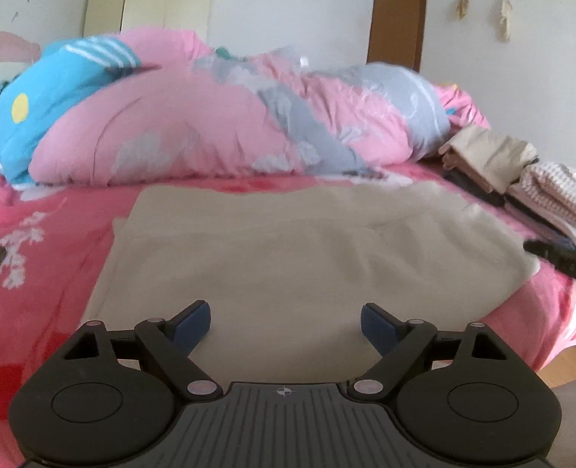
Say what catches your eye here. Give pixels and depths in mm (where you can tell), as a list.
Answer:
- rumpled pink-and-grey quilt (209, 121): 419 mm
- flat beige folded garment (284, 248): 220 mm
- pink floral bedsheet (40, 256)

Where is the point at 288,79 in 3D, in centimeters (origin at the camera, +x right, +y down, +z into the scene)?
(0.3, -36.1, 59.2)

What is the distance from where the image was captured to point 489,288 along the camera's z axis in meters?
0.220

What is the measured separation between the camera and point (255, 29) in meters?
2.082

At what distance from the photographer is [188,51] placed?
21.38 inches

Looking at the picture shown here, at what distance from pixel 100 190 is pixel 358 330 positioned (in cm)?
39.7

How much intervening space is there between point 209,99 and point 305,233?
13.27 inches

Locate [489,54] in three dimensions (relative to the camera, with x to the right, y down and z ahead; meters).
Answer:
(1.280, -1.152, 1.168)

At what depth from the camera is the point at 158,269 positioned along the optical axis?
0.185m

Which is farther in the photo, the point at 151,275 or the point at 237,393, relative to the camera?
the point at 151,275

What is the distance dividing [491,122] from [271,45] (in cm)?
197.8

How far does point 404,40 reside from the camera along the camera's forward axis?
188.2cm

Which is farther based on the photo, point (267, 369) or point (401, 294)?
point (401, 294)

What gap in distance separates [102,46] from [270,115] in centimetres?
35.7

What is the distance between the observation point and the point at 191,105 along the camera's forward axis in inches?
16.17

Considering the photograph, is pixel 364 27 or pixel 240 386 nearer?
pixel 240 386

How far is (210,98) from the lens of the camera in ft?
1.419

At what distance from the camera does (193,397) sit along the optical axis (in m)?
0.055
